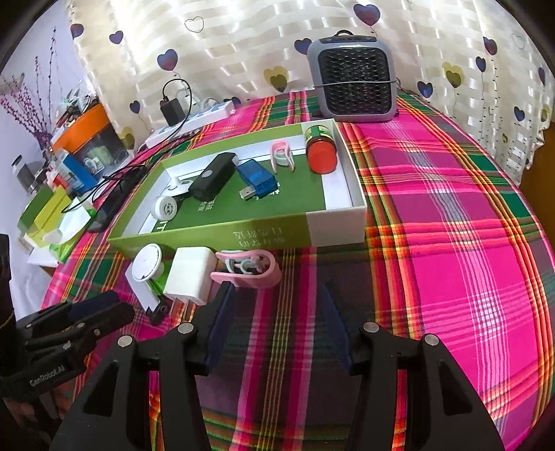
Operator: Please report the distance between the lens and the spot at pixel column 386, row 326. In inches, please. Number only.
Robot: 4.0
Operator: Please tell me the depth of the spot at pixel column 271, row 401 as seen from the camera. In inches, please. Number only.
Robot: 3.6
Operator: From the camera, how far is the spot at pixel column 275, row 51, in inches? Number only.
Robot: 14.5
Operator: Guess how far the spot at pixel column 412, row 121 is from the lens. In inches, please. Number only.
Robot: 9.7
